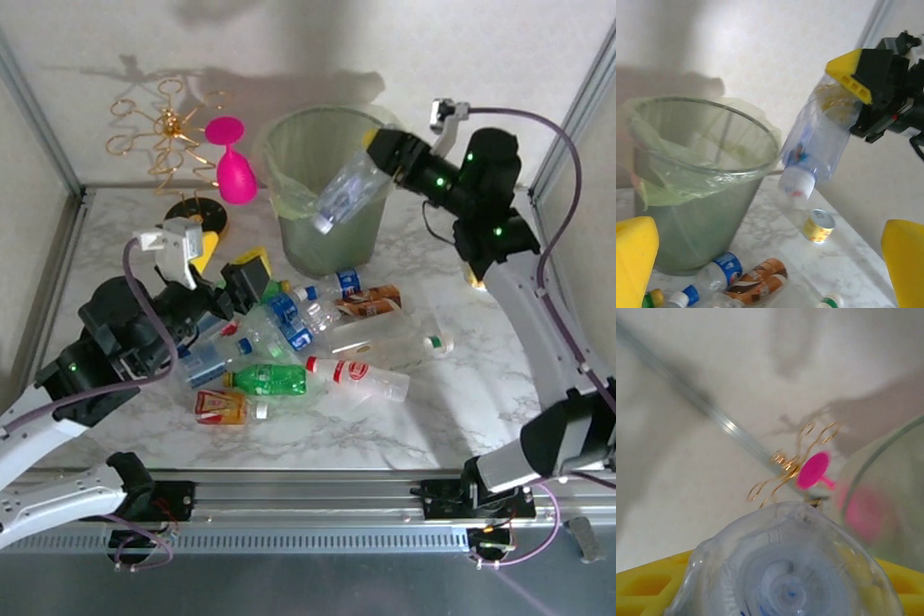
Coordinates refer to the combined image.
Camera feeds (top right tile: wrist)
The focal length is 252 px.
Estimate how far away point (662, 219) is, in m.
0.408
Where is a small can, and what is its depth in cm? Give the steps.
Location: (817, 226)
Endpoints: (810, 241), (827, 212)
Size in pixels = √((827 - 810)² + (241 - 212)²) = 34 px
True size ≈ 9.3 cm
Depth = focal length · true size / size in pixels = 252 · 9.3 / 34 = 68.9 cm
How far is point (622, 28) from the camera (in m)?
0.463
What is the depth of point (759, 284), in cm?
47.8
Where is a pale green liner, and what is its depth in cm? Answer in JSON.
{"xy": [665, 185], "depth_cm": 34.5}
